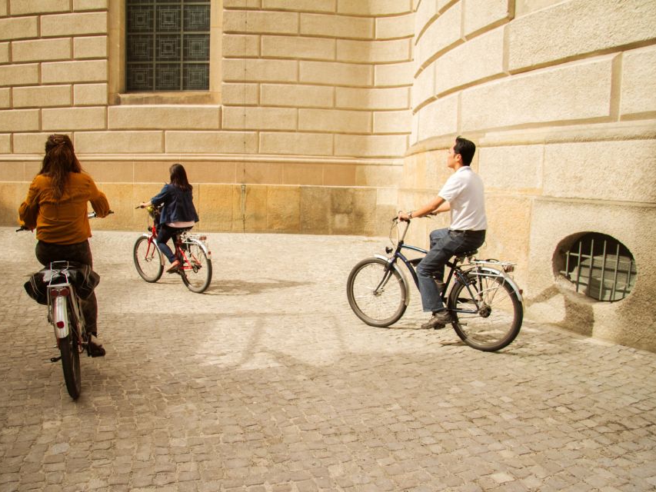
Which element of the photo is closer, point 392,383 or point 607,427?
point 607,427

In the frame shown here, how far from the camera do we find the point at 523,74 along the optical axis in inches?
257

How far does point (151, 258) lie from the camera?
8.00m

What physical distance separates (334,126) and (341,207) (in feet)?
5.76

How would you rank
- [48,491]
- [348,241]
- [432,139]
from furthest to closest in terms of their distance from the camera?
[348,241] > [432,139] > [48,491]

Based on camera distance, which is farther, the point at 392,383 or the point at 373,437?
the point at 392,383

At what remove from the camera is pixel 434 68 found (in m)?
9.11

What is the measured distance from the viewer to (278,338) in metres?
5.36

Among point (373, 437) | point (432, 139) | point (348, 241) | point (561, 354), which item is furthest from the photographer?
point (348, 241)

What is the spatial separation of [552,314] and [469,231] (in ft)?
4.88

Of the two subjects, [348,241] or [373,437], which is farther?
[348,241]

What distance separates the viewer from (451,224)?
17.2ft

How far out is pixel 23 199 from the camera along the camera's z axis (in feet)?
43.7

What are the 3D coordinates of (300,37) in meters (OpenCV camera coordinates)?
(-0.59, -4.42, 12.51)

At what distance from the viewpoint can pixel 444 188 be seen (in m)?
5.16

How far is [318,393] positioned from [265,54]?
32.6 ft

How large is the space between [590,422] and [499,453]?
2.65 ft

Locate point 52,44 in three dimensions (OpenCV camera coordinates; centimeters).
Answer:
(-605, -442, 1288)

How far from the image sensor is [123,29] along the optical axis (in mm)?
13007

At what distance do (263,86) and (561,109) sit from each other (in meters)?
7.77

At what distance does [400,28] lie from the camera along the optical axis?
12536 millimetres

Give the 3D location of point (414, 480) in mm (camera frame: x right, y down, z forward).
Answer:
(424, 1158, 2928)

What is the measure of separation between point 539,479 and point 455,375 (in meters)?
1.50
